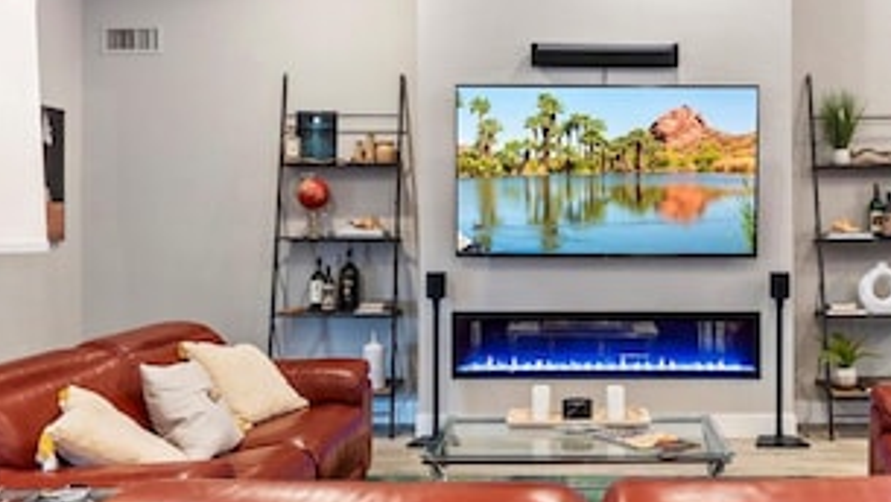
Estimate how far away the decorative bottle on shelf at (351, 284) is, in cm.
609.4
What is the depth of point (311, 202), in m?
6.113
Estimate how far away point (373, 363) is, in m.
6.010
